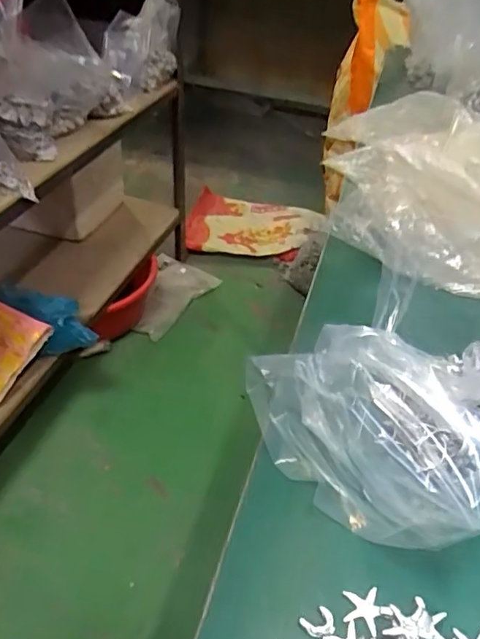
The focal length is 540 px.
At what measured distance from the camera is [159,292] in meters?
1.673

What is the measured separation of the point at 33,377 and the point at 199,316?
23.74 inches

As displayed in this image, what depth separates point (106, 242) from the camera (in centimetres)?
151.5

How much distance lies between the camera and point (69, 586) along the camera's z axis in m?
1.015

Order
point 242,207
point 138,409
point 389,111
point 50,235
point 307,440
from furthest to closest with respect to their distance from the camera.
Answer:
point 242,207
point 50,235
point 138,409
point 389,111
point 307,440

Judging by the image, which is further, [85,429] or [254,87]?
[254,87]

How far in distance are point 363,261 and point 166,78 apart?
38.38 inches

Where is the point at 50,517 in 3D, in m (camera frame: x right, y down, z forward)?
(-0.400, 0.419, 1.102)

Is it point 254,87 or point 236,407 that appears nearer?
point 236,407

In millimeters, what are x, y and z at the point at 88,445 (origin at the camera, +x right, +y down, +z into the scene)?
(-357, 298, 1244)

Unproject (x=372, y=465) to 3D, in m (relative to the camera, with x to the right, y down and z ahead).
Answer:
(0.091, 0.102, 0.373)

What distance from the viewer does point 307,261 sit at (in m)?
1.708

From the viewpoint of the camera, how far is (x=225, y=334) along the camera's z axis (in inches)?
61.03

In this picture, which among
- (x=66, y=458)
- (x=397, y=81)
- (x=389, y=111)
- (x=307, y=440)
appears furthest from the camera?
(x=66, y=458)

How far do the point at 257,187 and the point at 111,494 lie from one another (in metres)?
1.393

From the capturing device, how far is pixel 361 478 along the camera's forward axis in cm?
36.6

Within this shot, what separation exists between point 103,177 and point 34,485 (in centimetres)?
89.7

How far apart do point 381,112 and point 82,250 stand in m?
0.880

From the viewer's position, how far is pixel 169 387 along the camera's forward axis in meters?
1.410

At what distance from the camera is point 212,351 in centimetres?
149.5

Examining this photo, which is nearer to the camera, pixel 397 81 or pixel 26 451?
pixel 397 81

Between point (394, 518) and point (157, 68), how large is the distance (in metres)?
1.270

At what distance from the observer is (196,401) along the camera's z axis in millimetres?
1380
